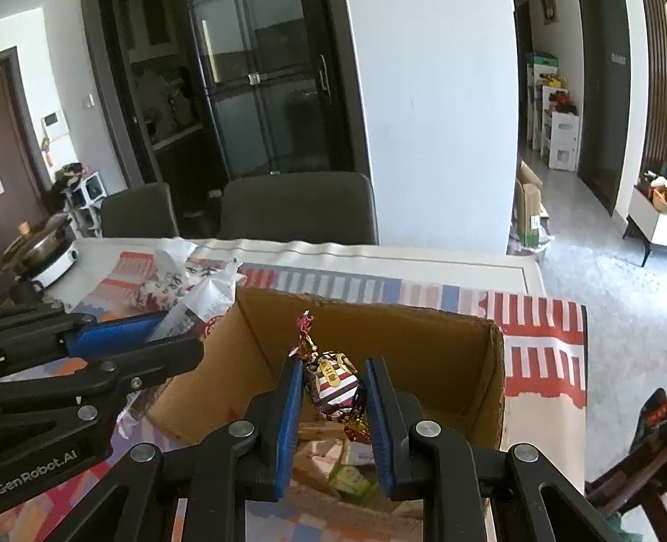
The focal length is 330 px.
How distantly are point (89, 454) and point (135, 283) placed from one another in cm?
67.1

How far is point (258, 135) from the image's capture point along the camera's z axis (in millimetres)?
1497

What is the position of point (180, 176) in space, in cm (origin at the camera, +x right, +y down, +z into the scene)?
(-115.3, -72.2, 224.6)

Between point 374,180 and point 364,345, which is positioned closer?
point 364,345

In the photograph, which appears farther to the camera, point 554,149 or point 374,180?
point 554,149

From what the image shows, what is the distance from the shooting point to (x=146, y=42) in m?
1.86

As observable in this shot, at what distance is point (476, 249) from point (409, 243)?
12.14 inches

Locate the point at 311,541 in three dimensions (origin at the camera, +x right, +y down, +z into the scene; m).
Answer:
(-0.020, 0.245, 0.225)

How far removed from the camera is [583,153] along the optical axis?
7.698 feet

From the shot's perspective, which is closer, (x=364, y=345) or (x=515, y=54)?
(x=364, y=345)

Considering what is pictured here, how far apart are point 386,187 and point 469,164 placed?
0.36 metres

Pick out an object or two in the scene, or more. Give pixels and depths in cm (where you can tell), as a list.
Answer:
- bar [205, 302]: 14.7 cm
- foil-wrapped candy [331, 380]: 10.1 cm
- pot [42, 251]

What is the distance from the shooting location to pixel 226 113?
1.46 meters

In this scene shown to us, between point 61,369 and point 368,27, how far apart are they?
1.34 metres

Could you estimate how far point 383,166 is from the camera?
1289 millimetres

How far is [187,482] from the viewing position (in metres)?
0.06

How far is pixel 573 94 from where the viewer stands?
2.29 m

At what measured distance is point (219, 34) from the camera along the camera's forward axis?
1196 mm
